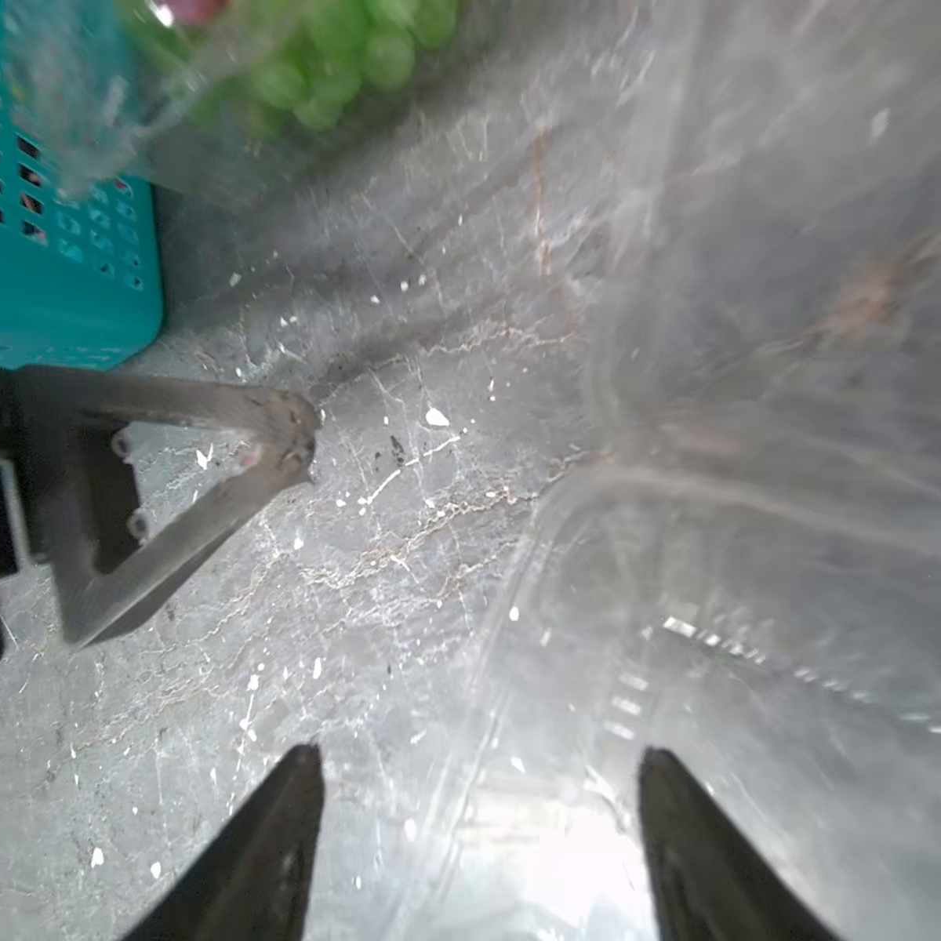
| remaining gripper advance to the teal basket near (9, 276) | 5 inches |
| gripper-frame in-plane end effector move to the teal basket near (9, 276) | left 7 inches, up 2 inches |
